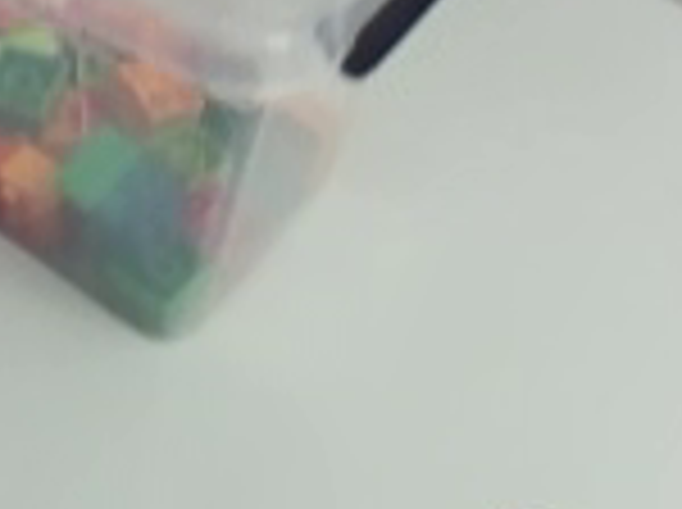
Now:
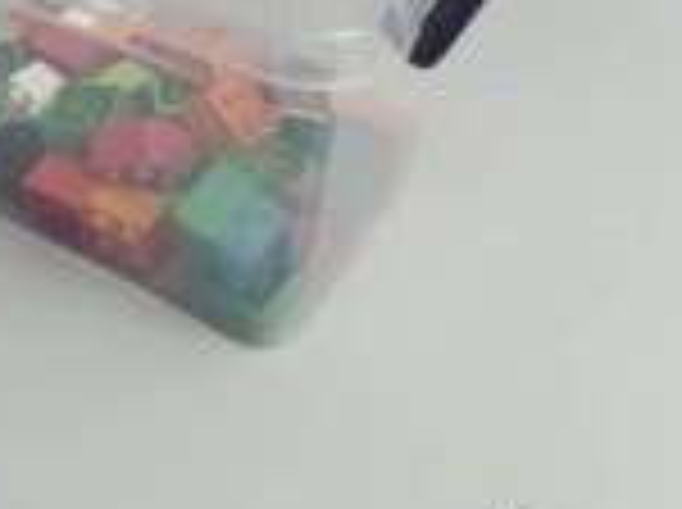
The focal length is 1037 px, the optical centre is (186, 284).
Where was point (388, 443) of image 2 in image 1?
[283, 446]
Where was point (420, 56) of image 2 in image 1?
[352, 65]
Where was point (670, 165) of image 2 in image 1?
[597, 188]
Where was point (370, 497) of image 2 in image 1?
[259, 500]
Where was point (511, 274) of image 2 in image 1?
[424, 284]
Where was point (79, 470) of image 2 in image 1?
out of view
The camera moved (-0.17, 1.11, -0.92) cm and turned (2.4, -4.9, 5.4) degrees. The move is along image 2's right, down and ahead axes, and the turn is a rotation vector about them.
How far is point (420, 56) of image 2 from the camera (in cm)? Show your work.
Match in image 1: (352, 65)
Lens distortion: too large to triangulate
Depth ~ 30.5 cm
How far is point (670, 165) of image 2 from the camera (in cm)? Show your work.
Match in image 1: (597, 188)
Lens distortion: too large to triangulate
Depth ~ 49.8 cm
